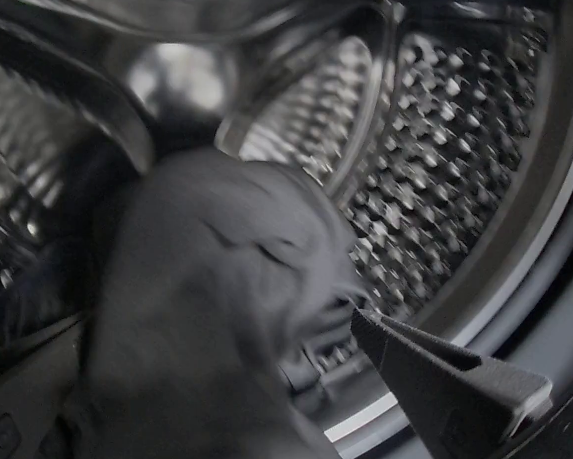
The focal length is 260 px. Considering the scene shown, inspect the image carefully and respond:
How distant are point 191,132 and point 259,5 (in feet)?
0.375

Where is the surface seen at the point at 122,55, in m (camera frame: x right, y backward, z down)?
(-0.107, -0.125, -0.116)

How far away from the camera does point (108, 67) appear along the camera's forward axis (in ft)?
0.411

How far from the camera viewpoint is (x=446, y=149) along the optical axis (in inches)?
9.38

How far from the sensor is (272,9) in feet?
0.508

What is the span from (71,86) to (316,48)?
207 mm

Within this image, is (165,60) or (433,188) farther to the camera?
(433,188)

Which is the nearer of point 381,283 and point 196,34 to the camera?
point 196,34

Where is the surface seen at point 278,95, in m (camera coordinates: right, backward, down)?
(-0.003, -0.205, -0.114)

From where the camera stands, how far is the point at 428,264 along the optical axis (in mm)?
249

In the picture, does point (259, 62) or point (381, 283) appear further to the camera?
point (381, 283)

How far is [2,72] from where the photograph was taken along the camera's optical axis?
0.303 feet

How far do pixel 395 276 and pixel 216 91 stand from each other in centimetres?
24.4

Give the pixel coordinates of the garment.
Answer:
(195, 360)

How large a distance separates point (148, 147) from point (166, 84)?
0.167ft

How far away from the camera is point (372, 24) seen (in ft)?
0.713

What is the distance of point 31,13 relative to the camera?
0.078 metres

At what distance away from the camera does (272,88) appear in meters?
0.199
